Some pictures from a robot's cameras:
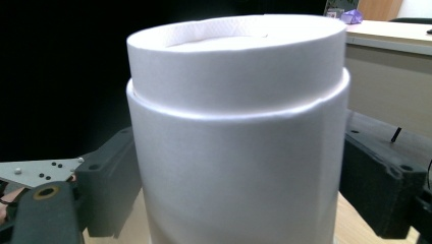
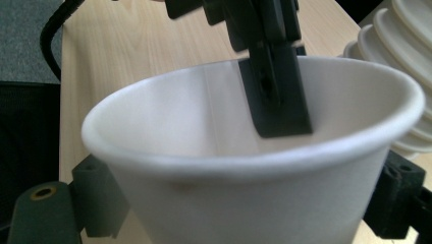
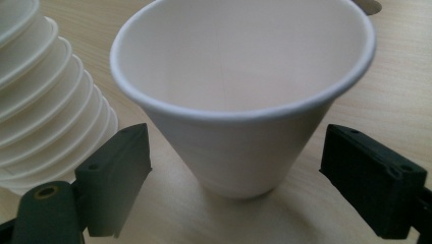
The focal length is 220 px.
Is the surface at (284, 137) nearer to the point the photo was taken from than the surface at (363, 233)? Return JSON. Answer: {"estimate": true}
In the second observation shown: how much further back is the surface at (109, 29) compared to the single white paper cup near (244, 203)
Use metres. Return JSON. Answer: {"estimate_m": 0.21}
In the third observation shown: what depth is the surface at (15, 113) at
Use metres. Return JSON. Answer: {"estimate_m": 0.10}
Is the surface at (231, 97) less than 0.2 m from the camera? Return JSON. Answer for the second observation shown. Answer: {"estimate": true}
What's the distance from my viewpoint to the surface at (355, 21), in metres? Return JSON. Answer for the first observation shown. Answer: {"estimate_m": 1.95}
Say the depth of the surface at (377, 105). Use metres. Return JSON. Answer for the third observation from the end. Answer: {"estimate_m": 1.54}
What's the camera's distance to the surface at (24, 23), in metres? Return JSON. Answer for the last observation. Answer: {"estimate_m": 0.10}
